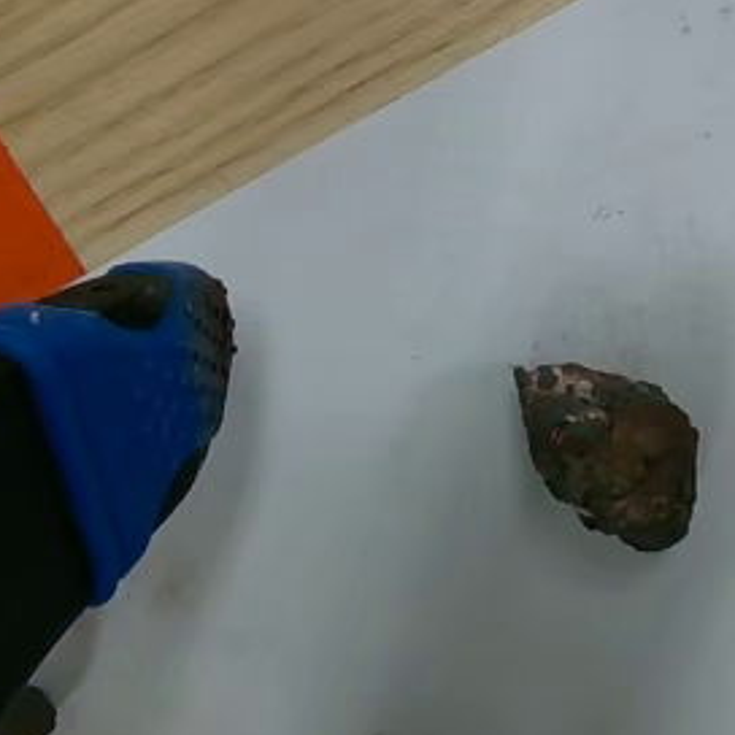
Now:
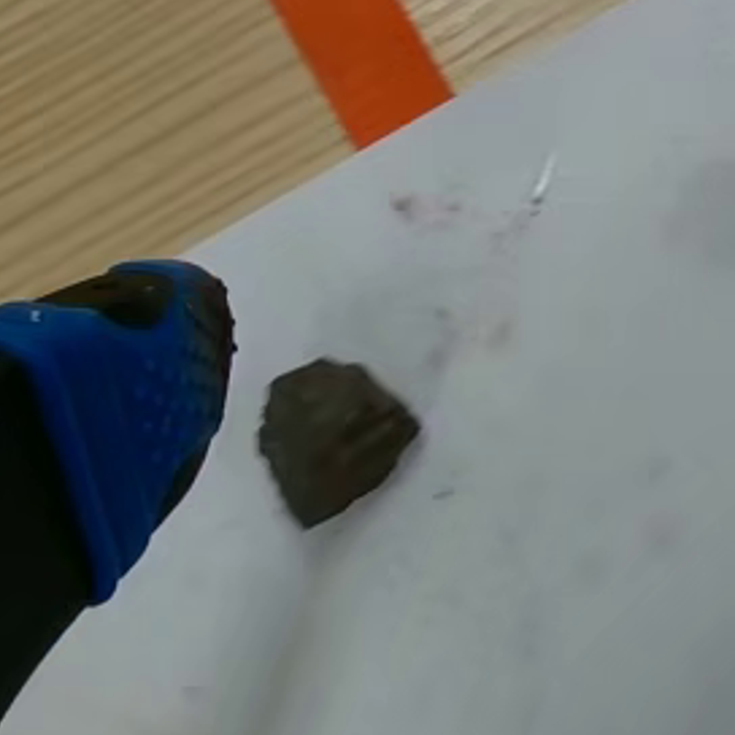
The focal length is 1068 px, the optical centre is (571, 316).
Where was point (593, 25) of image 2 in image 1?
[286, 171]
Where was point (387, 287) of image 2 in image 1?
hidden
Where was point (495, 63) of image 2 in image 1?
[145, 225]
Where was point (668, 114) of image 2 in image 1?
[396, 300]
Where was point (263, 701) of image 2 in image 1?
out of view
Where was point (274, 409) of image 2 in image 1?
out of view
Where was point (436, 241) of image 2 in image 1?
hidden
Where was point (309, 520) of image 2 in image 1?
out of view
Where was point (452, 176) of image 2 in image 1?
hidden
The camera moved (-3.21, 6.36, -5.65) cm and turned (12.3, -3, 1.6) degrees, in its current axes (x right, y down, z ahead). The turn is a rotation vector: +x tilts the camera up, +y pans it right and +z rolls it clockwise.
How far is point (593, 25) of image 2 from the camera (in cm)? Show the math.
Same point in image 1: (286, 171)
Lens distortion: small
Without the rotation = (286, 171) rotated by (-12.3, 3, -1.6) degrees = (346, 409)
Disparity in y = 409 − 25 = 384 px
Pixels from centre = 409 − 316 = 93 px
Depth = (focal length × move down − pixels from centre × move ahead) / disparity = (1068 × 6.36 − 93 × (-5.65)) / 384 = (6792.48 − (-525.45)) / 384 = 7317.93 / 384 = 19.1 cm
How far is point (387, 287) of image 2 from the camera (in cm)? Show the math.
Same point in image 1: hidden, so can't triangulate
Depth by eye ≈ 18.6 cm
